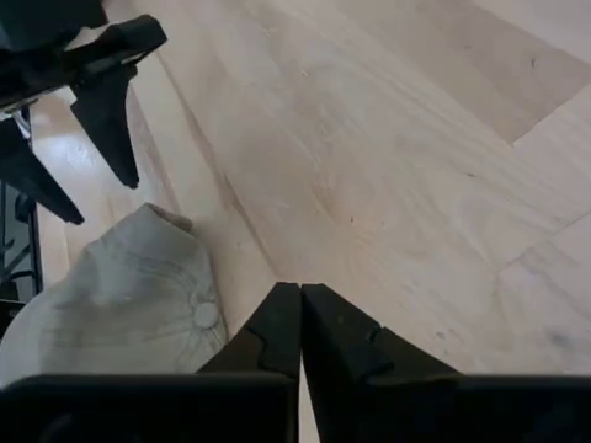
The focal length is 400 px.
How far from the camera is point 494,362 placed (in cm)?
18.3

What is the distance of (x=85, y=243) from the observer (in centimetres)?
36.6

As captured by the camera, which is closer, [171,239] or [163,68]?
[171,239]

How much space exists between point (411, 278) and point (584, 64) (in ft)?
0.44

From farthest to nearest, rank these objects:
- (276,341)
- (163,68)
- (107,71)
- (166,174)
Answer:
1. (163,68)
2. (166,174)
3. (107,71)
4. (276,341)

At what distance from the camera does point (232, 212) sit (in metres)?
0.29

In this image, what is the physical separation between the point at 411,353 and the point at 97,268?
252mm

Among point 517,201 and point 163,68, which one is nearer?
point 517,201

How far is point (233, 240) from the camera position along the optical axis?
0.915 ft

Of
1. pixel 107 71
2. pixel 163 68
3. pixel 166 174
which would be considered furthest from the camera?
pixel 163 68

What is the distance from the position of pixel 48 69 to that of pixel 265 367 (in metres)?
0.24

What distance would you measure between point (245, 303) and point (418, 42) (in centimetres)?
19.8

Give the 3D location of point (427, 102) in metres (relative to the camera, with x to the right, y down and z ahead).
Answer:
(0.076, -0.069, 0.242)

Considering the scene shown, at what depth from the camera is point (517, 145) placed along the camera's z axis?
0.686 feet

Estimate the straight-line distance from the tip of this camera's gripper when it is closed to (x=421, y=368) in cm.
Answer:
5.2

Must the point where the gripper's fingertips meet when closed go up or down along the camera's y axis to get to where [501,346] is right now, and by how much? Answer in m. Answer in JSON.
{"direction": "down", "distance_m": 0.036}

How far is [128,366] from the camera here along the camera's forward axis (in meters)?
0.25

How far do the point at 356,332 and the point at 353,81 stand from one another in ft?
0.76

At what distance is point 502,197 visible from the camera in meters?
0.20

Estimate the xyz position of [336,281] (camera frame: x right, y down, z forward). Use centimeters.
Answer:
(2.3, 3.4, 23.1)

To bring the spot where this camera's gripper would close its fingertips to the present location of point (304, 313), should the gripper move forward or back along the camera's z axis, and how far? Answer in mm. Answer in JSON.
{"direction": "back", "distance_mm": 23}

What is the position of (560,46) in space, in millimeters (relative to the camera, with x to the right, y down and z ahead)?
(134, -89, 216)

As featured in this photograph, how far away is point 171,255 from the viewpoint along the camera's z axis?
27.0cm

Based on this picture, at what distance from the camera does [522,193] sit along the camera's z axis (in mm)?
200

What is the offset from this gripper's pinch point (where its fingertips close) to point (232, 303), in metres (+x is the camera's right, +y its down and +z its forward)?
(-0.043, 0.035, 0.152)

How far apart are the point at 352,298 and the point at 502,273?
73mm
